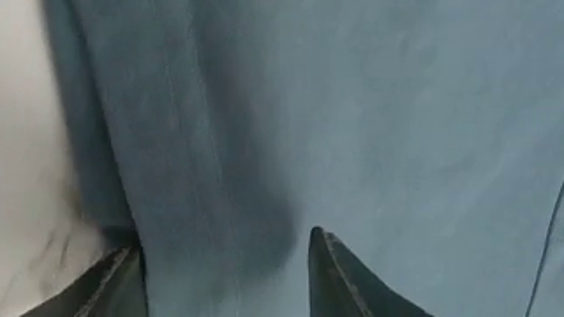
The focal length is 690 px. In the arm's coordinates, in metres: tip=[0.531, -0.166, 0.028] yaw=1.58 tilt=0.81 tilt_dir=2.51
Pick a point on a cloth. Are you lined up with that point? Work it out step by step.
Cloth: at (420, 7)
Going straight down, the gripper lands at: (205, 239)
Offset right in the image ≈ 0.060 m
Offset up in the image ≈ 0.050 m
Image right, in the arm's axes = (cos(yaw), sin(yaw)) = (cos(1.58), sin(1.58)) = (-0.009, 1.000)
Image up, in the arm's axes = (-sin(yaw), cos(yaw)) = (-1.000, -0.009)
Move = offset right × image right + offset up × image up = 0.060 × (-0.009, 1.000) + 0.050 × (-1.000, -0.009) = (-0.051, 0.060) m
Goal = tip + move = (0.531, -0.166) + (-0.051, 0.060) = (0.480, -0.106) m
Distance to move = √((-0.051)² + 0.060²) = 0.079 m
Lined up (within 0.02 m)? 0.079 ≥ 0.02, so no
